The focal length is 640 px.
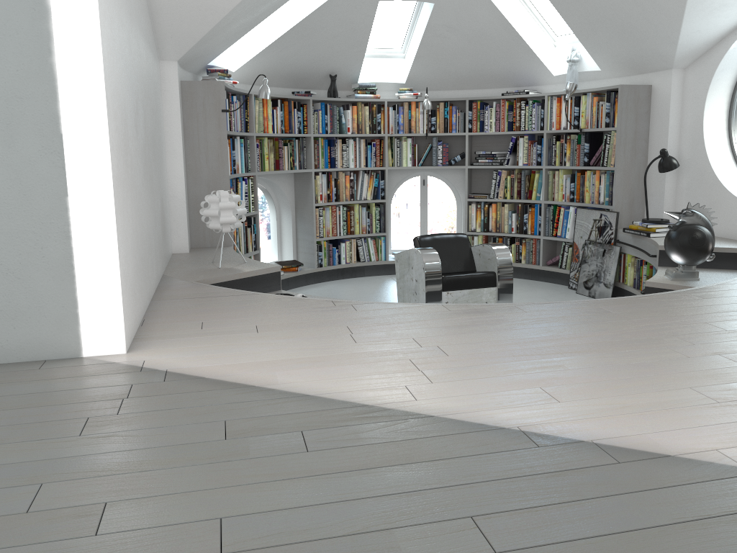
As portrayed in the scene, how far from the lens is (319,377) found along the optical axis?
2.25m

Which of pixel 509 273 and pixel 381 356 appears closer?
pixel 381 356

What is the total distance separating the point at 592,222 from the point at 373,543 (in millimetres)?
5691

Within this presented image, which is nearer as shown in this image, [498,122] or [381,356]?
[381,356]

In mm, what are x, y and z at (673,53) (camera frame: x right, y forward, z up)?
(2657, 5561, 1775)

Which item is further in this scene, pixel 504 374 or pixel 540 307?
pixel 540 307

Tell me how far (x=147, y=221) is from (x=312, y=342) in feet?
4.65

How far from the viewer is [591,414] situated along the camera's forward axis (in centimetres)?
191

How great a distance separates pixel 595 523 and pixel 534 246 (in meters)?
6.03

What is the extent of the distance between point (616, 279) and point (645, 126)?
150cm

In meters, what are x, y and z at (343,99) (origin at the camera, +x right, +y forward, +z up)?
(-0.28, 7.12, 1.77)

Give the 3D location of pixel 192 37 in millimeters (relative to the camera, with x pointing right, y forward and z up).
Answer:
(-1263, 4579, 1575)

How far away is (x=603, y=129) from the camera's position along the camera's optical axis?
247 inches

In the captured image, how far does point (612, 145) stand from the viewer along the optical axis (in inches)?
244

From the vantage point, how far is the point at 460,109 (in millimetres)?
7607

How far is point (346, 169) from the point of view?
23.8 ft

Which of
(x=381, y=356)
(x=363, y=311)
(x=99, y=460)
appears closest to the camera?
(x=99, y=460)

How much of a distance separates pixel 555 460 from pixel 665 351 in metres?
1.09

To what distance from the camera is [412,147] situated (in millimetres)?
7506

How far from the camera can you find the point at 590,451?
168 cm

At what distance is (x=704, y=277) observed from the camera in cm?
470

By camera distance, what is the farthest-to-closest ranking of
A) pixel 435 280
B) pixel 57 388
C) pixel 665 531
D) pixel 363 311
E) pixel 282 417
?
pixel 435 280
pixel 363 311
pixel 57 388
pixel 282 417
pixel 665 531

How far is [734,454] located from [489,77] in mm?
6235
